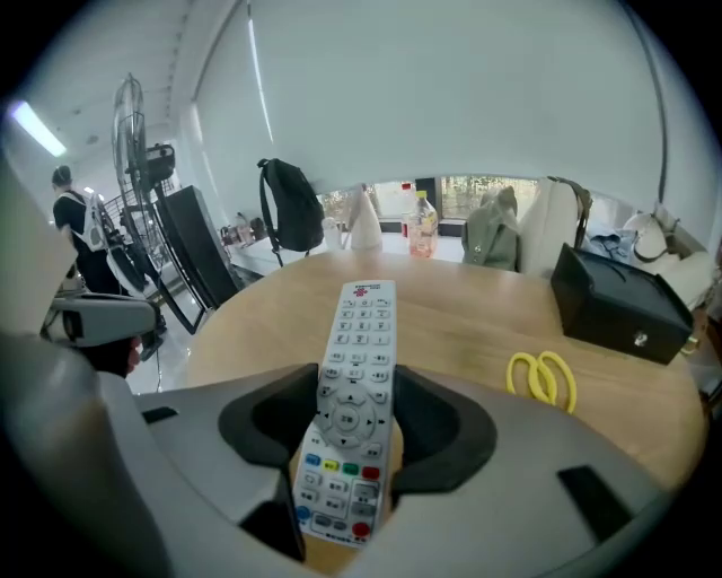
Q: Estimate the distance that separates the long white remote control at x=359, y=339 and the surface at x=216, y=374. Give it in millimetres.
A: Roughly 260 mm.
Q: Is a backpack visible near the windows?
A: Yes, it is.
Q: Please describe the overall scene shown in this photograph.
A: A wide-angle view shows a gripper holding a white remote control over a light wooden table, on which yellow-handled scissors and a black box also rest. Behind the table, a black backpack, bottles and other items sit along a ledge beneath large pale blinds. To the left, a large fan stands on the floor, and a person in dark clothing is visible farther back.
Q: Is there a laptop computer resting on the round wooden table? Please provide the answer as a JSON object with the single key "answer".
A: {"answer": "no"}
